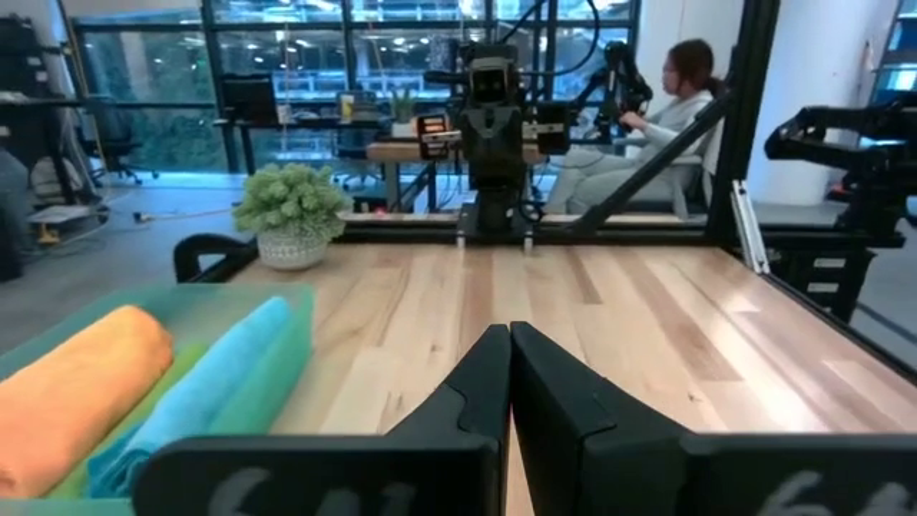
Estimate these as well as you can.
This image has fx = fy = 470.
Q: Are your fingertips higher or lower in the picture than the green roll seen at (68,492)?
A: higher
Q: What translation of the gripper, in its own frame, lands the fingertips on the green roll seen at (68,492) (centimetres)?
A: 23.1 cm to the left; 15.2 cm down; 10.0 cm forward
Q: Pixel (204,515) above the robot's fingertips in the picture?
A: no
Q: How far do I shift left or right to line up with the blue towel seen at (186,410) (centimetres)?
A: 17.6 cm to the left
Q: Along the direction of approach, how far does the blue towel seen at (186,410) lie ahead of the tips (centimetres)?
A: 13.1 cm
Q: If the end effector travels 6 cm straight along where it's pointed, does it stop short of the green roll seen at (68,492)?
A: yes
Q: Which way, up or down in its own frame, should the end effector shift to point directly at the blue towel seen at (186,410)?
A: down
